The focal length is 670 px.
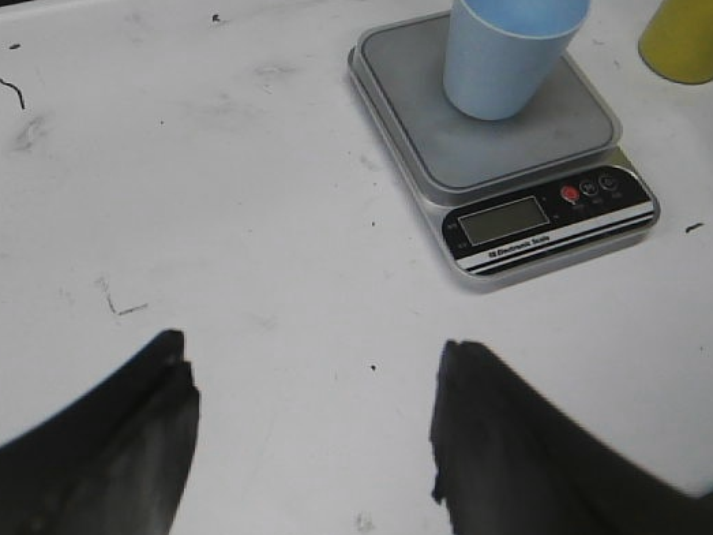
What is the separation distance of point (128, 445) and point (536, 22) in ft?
1.267

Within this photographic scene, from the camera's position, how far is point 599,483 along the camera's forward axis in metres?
0.078

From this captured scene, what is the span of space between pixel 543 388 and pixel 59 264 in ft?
0.955

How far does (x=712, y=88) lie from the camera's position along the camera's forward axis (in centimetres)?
52.0

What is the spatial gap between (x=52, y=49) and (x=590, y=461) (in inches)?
19.52

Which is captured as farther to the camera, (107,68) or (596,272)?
(107,68)

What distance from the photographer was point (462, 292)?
41.2 cm

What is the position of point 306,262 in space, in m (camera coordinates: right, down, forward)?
(-0.031, -0.003, 0.411)

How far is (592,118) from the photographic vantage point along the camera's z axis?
44.4cm

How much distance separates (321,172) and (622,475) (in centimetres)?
37.9

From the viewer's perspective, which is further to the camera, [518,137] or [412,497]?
[518,137]

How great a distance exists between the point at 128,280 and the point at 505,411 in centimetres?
33.7

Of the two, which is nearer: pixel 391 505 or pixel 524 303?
pixel 391 505

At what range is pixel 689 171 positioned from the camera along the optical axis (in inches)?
18.78

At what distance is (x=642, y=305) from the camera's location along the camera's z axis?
422mm

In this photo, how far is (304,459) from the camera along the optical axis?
357 millimetres

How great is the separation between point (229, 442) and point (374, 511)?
8.2cm

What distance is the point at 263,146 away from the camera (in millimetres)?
450

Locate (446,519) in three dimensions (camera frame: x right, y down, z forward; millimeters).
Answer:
(45, 126, 349)

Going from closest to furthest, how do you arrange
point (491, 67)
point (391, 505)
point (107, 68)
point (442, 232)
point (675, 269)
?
point (391, 505) → point (491, 67) → point (442, 232) → point (675, 269) → point (107, 68)

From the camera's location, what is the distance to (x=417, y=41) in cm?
45.7

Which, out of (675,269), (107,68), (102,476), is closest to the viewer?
(102,476)

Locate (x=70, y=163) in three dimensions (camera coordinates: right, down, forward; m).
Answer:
(-0.187, -0.068, 0.428)
